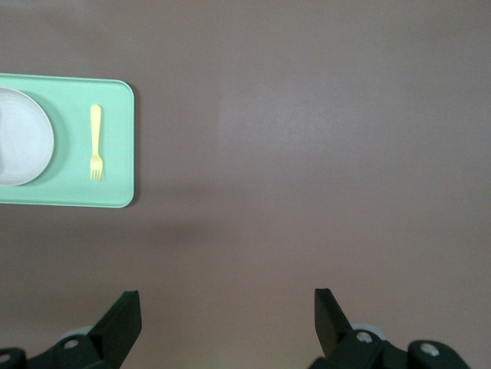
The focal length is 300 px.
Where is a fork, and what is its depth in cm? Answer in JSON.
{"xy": [96, 161], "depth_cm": 62.5}
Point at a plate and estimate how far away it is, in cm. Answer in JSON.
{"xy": [26, 130], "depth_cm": 61.1}
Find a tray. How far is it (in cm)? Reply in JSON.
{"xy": [65, 99], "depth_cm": 60.9}
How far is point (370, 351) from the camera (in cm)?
9.6
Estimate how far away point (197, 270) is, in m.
0.666
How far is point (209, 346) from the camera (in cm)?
69.2
